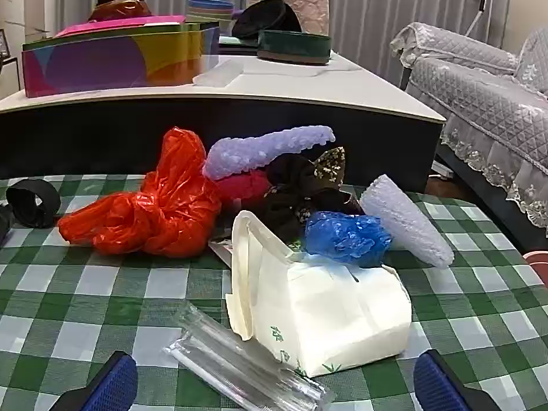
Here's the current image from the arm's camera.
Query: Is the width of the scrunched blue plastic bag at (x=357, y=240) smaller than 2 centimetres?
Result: no
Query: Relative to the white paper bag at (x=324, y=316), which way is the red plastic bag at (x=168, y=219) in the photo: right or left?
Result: left
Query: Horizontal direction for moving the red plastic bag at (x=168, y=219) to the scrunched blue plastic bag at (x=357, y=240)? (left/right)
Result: right
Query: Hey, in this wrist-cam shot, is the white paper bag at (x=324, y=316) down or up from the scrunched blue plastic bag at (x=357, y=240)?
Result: down
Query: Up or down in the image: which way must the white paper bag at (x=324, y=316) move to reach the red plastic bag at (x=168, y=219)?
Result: up
